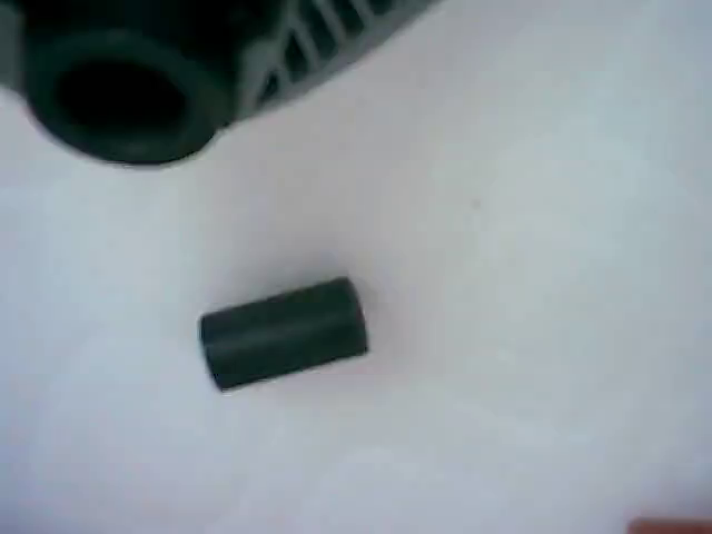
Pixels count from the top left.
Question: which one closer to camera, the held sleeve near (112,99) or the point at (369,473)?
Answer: held sleeve near (112,99)

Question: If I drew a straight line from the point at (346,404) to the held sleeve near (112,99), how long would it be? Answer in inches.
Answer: 5.4

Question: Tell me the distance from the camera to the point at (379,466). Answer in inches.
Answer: 7.4

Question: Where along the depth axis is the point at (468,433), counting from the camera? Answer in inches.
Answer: 7.5

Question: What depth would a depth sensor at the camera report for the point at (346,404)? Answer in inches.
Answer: 7.3

